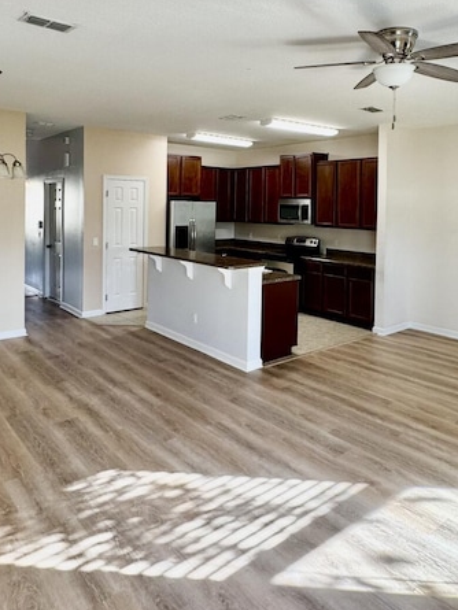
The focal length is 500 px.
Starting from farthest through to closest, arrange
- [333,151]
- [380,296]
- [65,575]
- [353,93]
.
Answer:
[333,151]
[380,296]
[353,93]
[65,575]

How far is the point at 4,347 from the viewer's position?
240 inches

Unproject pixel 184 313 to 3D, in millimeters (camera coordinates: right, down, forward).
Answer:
(-529, 43, 6283)

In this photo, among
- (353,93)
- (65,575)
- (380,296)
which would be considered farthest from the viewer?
(380,296)

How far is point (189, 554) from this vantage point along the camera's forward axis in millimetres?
2728

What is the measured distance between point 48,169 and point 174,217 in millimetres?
2230

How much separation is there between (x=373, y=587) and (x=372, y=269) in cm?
479

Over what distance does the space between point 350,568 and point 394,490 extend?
2.48ft

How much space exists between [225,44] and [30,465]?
3.07m

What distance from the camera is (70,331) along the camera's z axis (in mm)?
6780

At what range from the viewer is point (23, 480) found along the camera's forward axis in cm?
339

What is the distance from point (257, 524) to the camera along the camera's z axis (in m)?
2.93

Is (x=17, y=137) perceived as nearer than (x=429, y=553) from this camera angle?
No

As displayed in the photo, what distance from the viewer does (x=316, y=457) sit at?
11.9 ft

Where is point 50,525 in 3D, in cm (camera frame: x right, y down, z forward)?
(-93, 112, 295)

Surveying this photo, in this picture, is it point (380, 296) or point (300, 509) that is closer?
point (300, 509)

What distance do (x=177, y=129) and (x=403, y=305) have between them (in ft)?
13.4

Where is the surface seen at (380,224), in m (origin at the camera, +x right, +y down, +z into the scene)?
(2.00, -1.09, 6.33)

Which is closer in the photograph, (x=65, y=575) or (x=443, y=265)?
(x=65, y=575)

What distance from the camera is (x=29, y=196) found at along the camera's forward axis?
8982mm

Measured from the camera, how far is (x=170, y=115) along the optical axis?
5.87 metres

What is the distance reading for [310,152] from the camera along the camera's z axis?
788 centimetres

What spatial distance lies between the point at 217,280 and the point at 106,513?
9.82ft
